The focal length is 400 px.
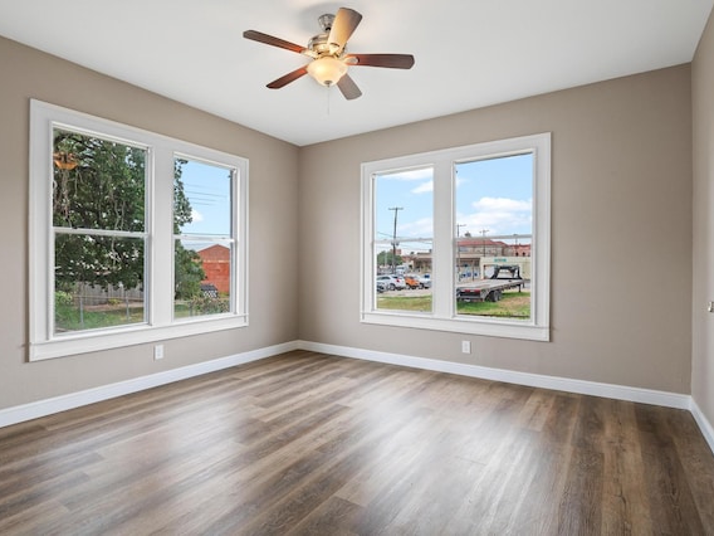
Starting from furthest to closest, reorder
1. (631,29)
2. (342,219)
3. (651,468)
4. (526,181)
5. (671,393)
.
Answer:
(342,219) > (526,181) > (671,393) > (631,29) > (651,468)

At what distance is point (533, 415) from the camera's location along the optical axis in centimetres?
325

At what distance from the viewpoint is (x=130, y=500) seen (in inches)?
79.9

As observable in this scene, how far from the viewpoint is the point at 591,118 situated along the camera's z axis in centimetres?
373

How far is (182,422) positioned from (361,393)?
157 centimetres

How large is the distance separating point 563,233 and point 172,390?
402 centimetres

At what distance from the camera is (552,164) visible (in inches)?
154

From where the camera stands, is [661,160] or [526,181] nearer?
[661,160]

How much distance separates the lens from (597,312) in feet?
12.2

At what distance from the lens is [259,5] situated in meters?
2.62

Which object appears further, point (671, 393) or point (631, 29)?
point (671, 393)

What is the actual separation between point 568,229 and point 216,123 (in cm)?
387

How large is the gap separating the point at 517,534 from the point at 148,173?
4.07 metres

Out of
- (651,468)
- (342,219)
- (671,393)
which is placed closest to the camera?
(651,468)

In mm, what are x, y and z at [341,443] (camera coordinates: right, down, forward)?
(-108, 1196, 2733)

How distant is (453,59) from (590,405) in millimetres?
3127

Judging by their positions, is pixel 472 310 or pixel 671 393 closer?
pixel 671 393

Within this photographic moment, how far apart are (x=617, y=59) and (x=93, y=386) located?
17.0 ft

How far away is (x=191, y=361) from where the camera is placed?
426cm

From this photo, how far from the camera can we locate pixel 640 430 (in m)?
2.96

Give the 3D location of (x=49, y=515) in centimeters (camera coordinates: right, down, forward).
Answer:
(-148, 119, 190)

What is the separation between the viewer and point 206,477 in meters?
2.26

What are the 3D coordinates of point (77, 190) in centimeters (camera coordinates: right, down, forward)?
(-240, -66, 340)
